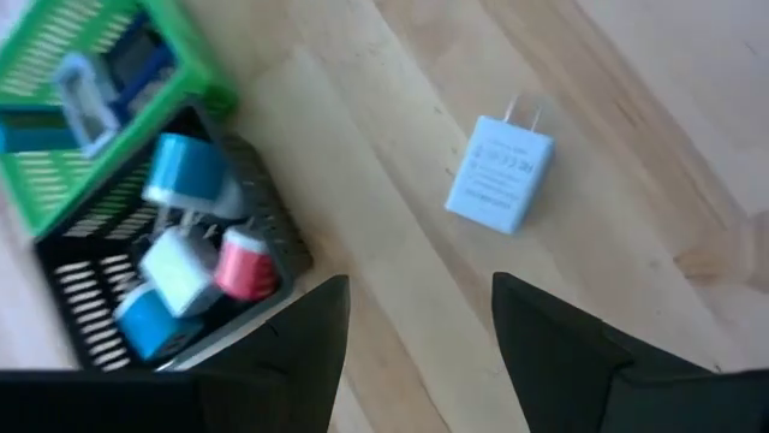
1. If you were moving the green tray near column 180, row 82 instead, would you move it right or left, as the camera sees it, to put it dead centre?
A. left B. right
B. right
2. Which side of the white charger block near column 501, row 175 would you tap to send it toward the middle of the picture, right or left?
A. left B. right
B. right
